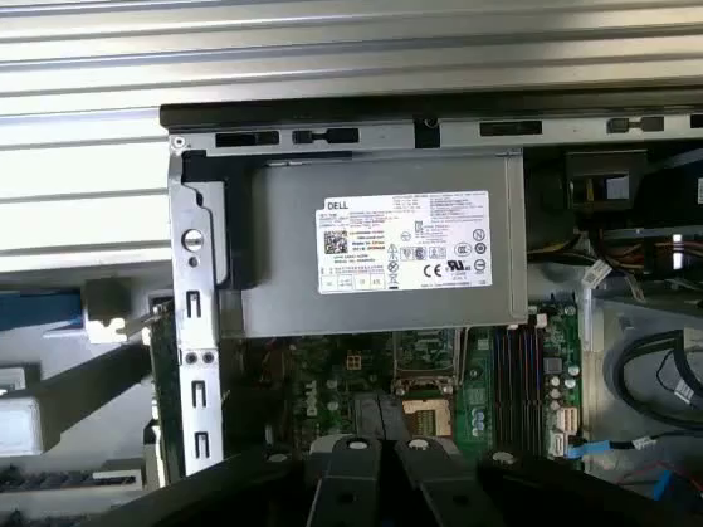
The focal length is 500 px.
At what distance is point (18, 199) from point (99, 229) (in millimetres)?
67

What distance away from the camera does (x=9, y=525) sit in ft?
1.179

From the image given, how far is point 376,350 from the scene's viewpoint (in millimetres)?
366

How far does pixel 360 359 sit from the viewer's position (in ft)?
1.169

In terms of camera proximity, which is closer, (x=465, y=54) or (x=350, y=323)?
(x=350, y=323)

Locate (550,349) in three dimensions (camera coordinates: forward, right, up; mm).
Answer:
(369, 147, -64)

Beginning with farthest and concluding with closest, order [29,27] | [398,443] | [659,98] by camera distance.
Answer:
[29,27] → [659,98] → [398,443]

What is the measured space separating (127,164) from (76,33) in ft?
0.343

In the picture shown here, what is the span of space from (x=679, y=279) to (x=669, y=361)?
0.066 m

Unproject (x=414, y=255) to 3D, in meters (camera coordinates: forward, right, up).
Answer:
(0.224, 0.028, 0.003)

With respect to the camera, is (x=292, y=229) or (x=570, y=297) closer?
(x=292, y=229)

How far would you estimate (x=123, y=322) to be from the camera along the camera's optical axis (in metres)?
0.255

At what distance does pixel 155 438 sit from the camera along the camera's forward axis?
302mm

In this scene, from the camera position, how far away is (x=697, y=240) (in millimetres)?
367

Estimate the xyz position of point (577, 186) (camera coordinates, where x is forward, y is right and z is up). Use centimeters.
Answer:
(23.0, 10.4, 3.5)

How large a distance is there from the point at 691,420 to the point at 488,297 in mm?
267

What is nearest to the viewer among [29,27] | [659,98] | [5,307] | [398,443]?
[398,443]

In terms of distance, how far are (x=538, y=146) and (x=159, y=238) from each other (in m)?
0.277

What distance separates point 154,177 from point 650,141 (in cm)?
32.0

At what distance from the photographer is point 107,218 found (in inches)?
14.68

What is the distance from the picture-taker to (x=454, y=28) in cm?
37.5

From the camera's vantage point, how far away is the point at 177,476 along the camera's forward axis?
31.2 cm
